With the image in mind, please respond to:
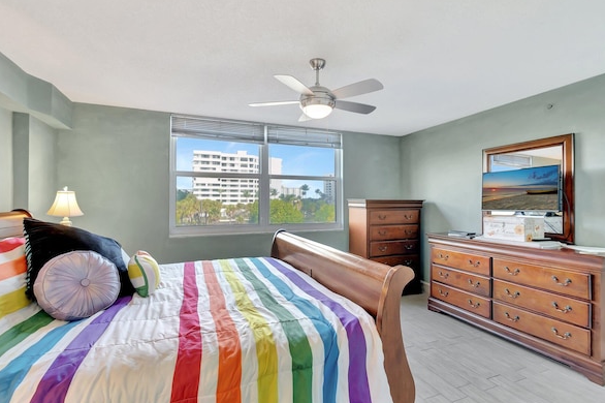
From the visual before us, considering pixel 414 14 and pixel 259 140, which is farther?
pixel 259 140

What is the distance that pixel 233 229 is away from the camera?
13.2ft

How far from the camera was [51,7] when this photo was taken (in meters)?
1.77

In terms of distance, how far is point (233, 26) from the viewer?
1903 millimetres

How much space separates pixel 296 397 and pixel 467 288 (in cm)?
257

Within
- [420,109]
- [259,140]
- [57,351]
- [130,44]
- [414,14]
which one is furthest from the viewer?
[259,140]

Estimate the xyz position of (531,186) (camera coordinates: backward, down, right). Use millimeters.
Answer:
(-2859, -146, 2242)

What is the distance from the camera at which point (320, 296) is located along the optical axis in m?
1.69

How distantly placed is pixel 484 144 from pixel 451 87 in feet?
3.65

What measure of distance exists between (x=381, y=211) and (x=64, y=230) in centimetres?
336

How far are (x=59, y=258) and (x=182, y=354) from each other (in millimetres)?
908

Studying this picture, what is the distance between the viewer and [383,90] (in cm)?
287

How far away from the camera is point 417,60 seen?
7.50 feet

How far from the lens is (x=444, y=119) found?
3.87 metres

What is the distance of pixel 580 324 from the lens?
2.14 m

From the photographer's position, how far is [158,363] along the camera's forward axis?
108cm

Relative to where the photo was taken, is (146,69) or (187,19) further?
(146,69)

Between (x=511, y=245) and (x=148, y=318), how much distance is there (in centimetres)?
286

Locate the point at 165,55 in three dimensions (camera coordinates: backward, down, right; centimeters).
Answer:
(-228, -109, -102)

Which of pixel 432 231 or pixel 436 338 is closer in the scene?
pixel 436 338

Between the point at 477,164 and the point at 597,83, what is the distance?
1.29m

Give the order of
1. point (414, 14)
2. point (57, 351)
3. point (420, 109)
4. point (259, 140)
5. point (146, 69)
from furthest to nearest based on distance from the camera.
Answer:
point (259, 140), point (420, 109), point (146, 69), point (414, 14), point (57, 351)

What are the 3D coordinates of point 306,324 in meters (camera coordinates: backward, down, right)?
(-1.32, 0.55, 0.02)
